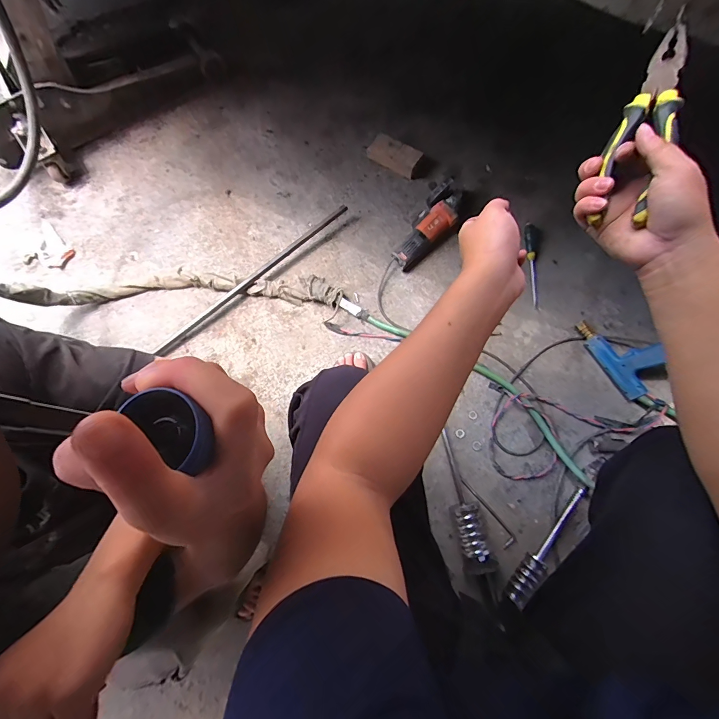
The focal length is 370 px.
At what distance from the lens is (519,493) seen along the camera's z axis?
2.774 ft

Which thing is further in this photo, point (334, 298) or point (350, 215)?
point (350, 215)

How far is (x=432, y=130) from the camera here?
1.225 m

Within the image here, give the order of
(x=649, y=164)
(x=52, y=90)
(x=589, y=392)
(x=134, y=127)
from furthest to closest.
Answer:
1. (x=134, y=127)
2. (x=52, y=90)
3. (x=589, y=392)
4. (x=649, y=164)

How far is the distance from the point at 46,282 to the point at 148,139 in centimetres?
56.7

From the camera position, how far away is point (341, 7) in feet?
5.017

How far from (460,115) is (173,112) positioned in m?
0.943

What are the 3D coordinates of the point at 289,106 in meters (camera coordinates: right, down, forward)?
(-0.236, -0.850, 1.234)

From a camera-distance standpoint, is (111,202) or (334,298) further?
(111,202)

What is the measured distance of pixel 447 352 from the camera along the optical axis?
33.3cm

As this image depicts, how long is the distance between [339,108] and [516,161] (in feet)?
2.011

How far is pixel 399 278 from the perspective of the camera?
1.032 meters

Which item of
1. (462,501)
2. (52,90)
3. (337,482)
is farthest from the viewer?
(52,90)

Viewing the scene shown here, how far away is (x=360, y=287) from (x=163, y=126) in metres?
0.896

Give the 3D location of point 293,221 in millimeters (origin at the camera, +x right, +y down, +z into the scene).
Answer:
(-197, -409, 1088)

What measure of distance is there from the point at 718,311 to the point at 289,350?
0.814 metres

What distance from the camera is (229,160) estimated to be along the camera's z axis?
45.65 inches

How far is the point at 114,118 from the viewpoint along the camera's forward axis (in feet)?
3.915

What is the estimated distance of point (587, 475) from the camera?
821mm

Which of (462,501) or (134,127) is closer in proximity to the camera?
(462,501)

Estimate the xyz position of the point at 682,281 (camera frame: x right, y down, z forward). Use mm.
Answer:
(300, -73, 341)

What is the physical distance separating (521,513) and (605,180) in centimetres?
71.9

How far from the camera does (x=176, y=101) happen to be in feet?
4.005
